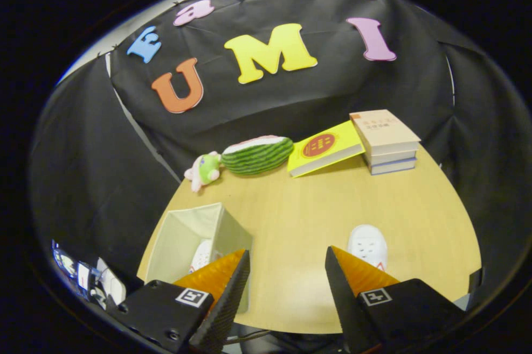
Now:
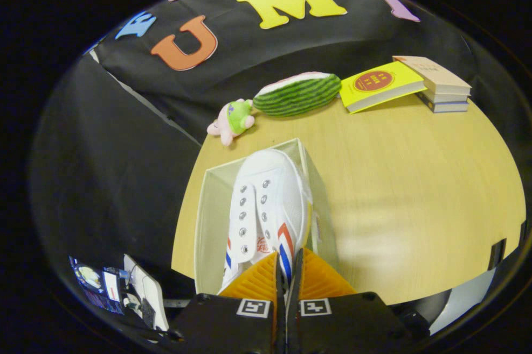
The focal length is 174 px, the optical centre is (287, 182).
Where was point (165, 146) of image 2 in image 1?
[151, 177]
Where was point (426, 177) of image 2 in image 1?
[337, 240]
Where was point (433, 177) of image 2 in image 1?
[344, 240]
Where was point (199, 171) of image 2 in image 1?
[171, 207]
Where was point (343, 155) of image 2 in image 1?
[271, 215]
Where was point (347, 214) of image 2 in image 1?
[259, 262]
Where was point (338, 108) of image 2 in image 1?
[286, 171]
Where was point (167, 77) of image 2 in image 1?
[161, 115]
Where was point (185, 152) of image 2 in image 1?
[167, 186]
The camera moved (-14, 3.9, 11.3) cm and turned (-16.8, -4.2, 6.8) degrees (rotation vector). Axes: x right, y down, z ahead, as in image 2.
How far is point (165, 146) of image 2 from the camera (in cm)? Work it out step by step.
Same point in image 1: (151, 177)
Lens distortion: too large to triangulate
Estimated depth: about 76.7 cm
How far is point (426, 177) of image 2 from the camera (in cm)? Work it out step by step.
Same point in image 1: (337, 240)
Lens distortion: too large to triangulate
Estimated depth: about 28.2 cm
